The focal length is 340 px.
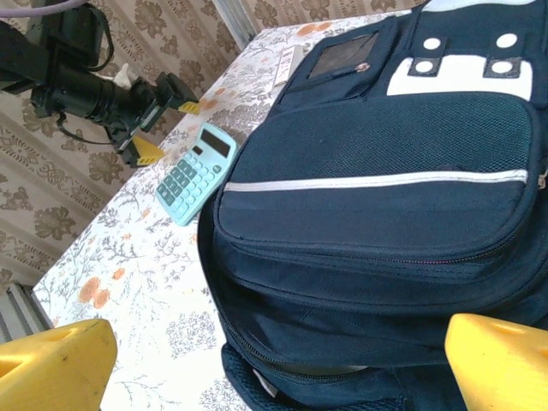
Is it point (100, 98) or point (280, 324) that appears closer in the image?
point (280, 324)

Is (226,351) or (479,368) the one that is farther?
(226,351)

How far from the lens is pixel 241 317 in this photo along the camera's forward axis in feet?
0.79

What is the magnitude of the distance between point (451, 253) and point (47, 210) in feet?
2.23

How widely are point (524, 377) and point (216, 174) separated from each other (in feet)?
1.43

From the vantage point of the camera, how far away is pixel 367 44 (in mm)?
386

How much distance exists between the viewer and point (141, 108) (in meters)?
0.45

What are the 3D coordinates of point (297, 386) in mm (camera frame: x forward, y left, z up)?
(234, -15, -128)

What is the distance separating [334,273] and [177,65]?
669 mm

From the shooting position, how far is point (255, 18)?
78.5cm

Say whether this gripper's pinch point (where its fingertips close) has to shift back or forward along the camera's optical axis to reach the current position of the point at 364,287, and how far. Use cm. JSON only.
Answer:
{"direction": "forward", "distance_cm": 12.0}

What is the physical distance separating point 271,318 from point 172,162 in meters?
0.44

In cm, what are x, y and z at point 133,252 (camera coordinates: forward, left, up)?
(49.3, 21.3, -6.9)

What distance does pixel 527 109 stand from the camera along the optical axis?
0.721 ft

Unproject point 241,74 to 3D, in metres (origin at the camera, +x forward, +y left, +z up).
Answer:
(0.678, 0.071, 0.267)

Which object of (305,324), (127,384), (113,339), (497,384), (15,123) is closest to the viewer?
(497,384)

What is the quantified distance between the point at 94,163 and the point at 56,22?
13.41 inches

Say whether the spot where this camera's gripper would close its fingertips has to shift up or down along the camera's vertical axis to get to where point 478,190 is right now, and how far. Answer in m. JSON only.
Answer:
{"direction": "up", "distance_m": 0.044}

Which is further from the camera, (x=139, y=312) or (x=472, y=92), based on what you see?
(x=139, y=312)

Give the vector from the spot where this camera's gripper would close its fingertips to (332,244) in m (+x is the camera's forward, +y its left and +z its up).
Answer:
(0.124, -0.035, 0.010)

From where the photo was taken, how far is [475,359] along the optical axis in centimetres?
8.1

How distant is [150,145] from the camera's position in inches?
21.06

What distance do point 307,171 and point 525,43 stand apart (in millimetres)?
211

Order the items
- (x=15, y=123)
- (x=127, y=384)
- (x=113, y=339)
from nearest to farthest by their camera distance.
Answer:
(x=113, y=339), (x=127, y=384), (x=15, y=123)

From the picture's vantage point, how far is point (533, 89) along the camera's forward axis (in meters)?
0.24

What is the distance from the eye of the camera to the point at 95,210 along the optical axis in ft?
2.23

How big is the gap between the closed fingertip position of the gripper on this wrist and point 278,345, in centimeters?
14.1
